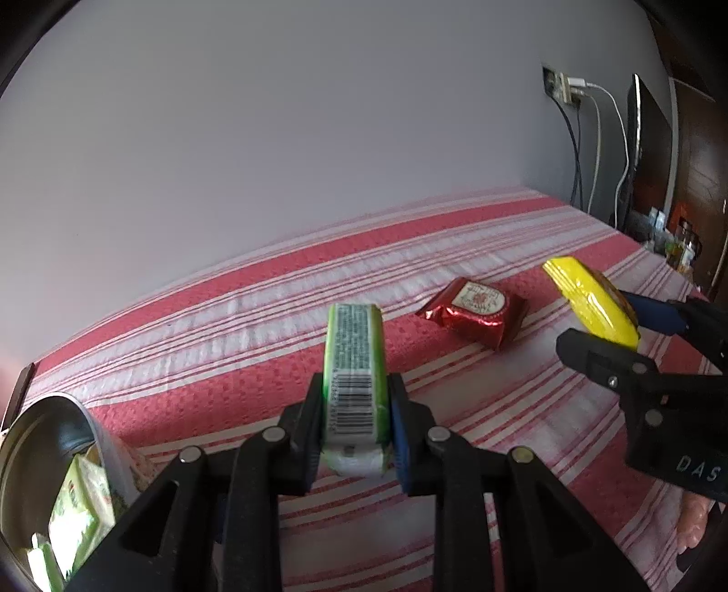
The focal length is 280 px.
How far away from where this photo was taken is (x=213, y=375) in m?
0.190

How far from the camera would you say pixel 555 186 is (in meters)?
0.538

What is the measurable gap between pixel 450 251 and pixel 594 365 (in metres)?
0.235

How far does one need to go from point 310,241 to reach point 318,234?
0.79 inches

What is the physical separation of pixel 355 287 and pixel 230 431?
16.0cm

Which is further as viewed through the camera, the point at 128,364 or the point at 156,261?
the point at 156,261

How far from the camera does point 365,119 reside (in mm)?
328

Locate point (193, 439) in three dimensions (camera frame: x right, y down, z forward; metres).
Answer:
(-0.108, 0.084, 0.148)

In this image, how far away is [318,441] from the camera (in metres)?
0.088

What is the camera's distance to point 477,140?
0.404 m

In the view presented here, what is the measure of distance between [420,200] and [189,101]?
0.368 m

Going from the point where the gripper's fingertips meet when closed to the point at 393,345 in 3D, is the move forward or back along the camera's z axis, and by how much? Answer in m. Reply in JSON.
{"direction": "forward", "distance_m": 0.063}

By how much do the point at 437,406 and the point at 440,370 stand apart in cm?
2.8

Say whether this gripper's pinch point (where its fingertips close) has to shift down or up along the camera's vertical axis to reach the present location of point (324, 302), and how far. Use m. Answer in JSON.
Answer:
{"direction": "up", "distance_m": 0.043}

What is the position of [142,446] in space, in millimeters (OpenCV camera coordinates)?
(-156, 97, 141)

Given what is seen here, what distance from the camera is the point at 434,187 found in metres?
0.434

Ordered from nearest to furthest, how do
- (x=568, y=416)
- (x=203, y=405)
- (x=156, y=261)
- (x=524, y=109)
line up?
1. (x=568, y=416)
2. (x=203, y=405)
3. (x=156, y=261)
4. (x=524, y=109)

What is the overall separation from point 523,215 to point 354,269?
28.0 cm

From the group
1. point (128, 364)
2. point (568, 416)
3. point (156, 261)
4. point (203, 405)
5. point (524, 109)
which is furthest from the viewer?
point (524, 109)

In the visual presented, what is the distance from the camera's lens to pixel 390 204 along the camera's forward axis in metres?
0.422

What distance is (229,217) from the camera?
1.120ft

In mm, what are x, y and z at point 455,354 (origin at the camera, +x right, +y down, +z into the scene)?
(66, 28, 179)

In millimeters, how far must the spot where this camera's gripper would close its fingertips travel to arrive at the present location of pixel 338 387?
29

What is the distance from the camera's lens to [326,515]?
0.109 metres

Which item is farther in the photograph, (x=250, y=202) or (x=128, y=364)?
(x=250, y=202)

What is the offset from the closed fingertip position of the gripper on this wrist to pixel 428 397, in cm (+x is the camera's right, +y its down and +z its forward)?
(4.2, 1.5, 2.6)

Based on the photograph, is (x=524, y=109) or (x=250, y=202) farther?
(x=524, y=109)
